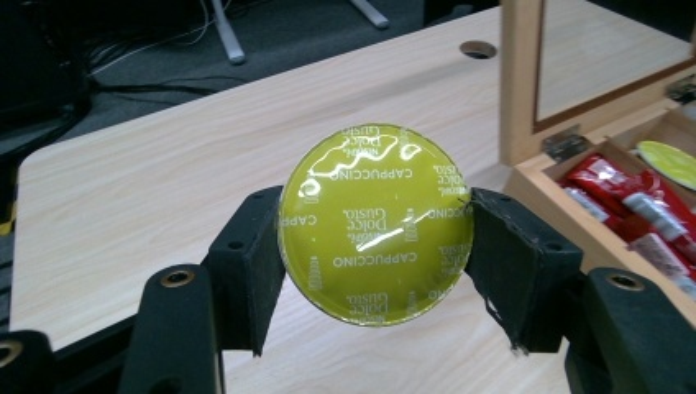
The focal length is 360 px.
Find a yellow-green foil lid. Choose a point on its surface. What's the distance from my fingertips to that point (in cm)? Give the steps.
Where the fingertips would meet: pixel (378, 220), depth ≈ 11.4 cm
Yellow-green foil lid: pixel (375, 219), depth ≈ 8.3 cm
Forward = object depth - fingertip depth = 8.3 - 11.4 = -3.1 cm
Right of the fingertips ≈ -0.3 cm
Down from the fingertips ≈ -0.2 cm
Total distance = √(forward² + right² + down²) = √((-3.1)² + (-0.3)² + (-0.2)²) = 3.1 cm
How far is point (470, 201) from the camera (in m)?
0.090
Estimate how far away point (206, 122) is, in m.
0.402
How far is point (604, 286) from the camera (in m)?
0.063
